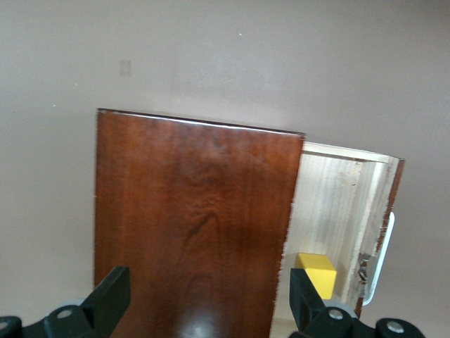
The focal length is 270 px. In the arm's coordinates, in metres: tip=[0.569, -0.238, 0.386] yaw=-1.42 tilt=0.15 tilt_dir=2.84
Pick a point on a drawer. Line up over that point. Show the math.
Drawer: at (330, 204)
Going straight down, the gripper lands at: (228, 189)
Offset right in the picture: about 0.156 m
Offset up in the picture: about -0.052 m
Picture right, in the arm's axes = (cos(yaw), sin(yaw)) = (cos(-1.42), sin(-1.42)) = (0.150, -0.989)
Picture up, in the arm's axes = (-sin(yaw), cos(yaw)) = (0.989, 0.150)
Move = offset right * picture right + offset up * picture up = 0.156 * (0.150, -0.989) + (-0.052) * (0.989, 0.150) = (-0.028, -0.162) m
Target = tip + move = (0.569, -0.238) + (-0.028, -0.162) = (0.541, -0.400) m
Distance to move = sqrt((-0.028)^2 + (-0.162)^2) = 0.164 m
Lined up before the move (within 0.02 m)? 0.164 >= 0.02, so no
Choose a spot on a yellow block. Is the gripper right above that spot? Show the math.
Yellow block: at (316, 270)
Going straight down, the gripper lands at: (228, 189)
Offset right in the picture: about 0.126 m
Offset up in the picture: about -0.136 m
Picture right, in the arm's axes = (cos(yaw), sin(yaw)) = (cos(-1.42), sin(-1.42)) = (0.150, -0.989)
Picture up, in the arm's axes = (-sin(yaw), cos(yaw)) = (0.989, 0.150)
Move = offset right * picture right + offset up * picture up = 0.126 * (0.150, -0.989) + (-0.136) * (0.989, 0.150) = (-0.116, -0.145) m
Target = tip + move = (0.569, -0.238) + (-0.116, -0.145) = (0.453, -0.383) m
Distance to move = sqrt((-0.116)^2 + (-0.145)^2) = 0.186 m
Lined up (within 0.02 m)? 0.186 >= 0.02, so no
